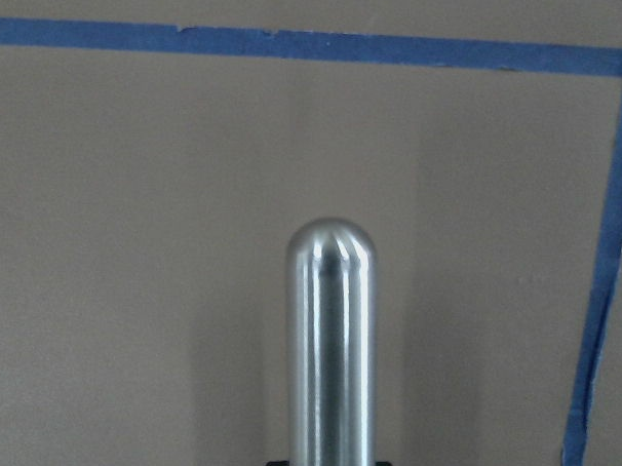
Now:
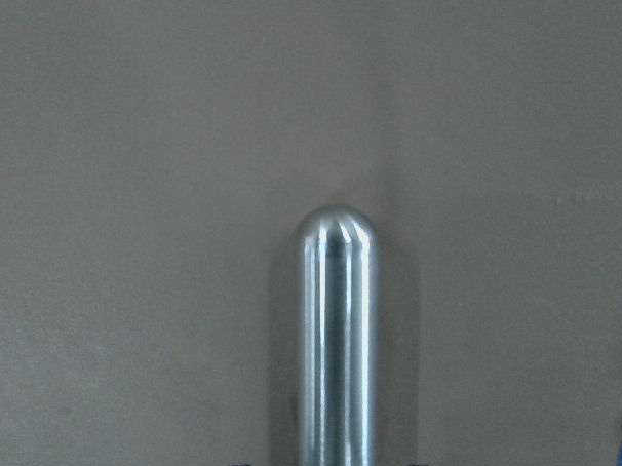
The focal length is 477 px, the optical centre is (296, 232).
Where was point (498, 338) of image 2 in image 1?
[468, 384]
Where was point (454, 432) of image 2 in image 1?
[429, 458]
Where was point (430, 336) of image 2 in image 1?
[414, 380]
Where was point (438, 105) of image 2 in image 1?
[430, 200]
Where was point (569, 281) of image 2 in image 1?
[525, 342]
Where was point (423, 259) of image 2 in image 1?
[412, 318]
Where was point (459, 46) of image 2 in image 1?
[449, 157]
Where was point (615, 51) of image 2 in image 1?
[568, 169]
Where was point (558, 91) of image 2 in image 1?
[524, 196]
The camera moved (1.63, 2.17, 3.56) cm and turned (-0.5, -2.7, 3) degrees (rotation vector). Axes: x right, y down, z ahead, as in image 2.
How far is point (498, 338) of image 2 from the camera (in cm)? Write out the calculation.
Same point in image 1: (468, 384)
Lens distortion: small
Without the rotation = (468, 384) rotated by (0.5, 2.7, -3) degrees = (501, 372)
Parallax in y = 372 - 338 = 34 px
Pixels from centre = 372 - 232 = 140 px
Depth = (focal length × move down - pixels from centre × move ahead) / parallax = (477 × 2.17 - 140 × 3.56) / 34 = (1035.09 - 498.4) / 34 = 536.69 / 34 = 15.8 cm
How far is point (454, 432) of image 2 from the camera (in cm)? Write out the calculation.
Same point in image 1: (429, 458)
Lens distortion: small
Without the rotation = (429, 458) rotated by (0.5, 2.7, -3) degrees = (465, 448)
Parallax in y = 448 - 432 = 16 px
Pixels from centre = 448 - 232 = 216 px
Depth = (focal length × move down - pixels from centre × move ahead) / parallax = (477 × 2.17 - 216 × 3.56) / 16 = (1035.09 - 768.96) / 16 = 266.13 / 16 = 16.6 cm
